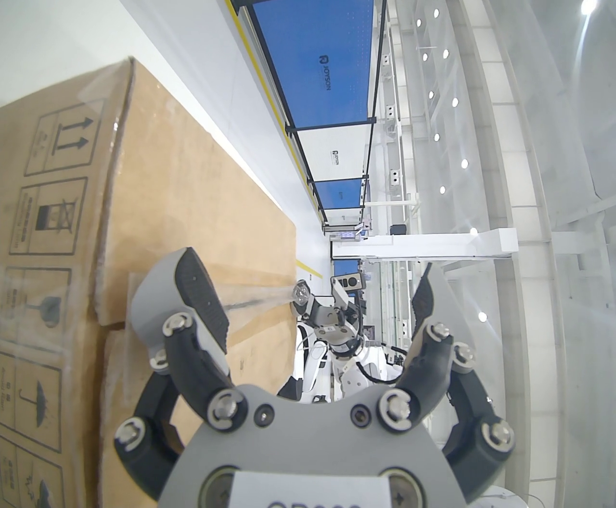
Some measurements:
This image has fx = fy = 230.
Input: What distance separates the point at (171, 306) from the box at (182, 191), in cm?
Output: Roughly 8.0 centimeters in a straight line.
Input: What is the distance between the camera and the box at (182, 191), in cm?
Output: I'd say 13.2 centimeters.
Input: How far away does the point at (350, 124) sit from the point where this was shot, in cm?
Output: Its depth is about 281.9 centimeters.
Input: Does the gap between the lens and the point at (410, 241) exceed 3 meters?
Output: Yes.
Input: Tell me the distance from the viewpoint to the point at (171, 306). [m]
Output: Estimated at 0.080 meters.
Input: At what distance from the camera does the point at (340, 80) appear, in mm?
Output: Maybe 2242 millimeters.
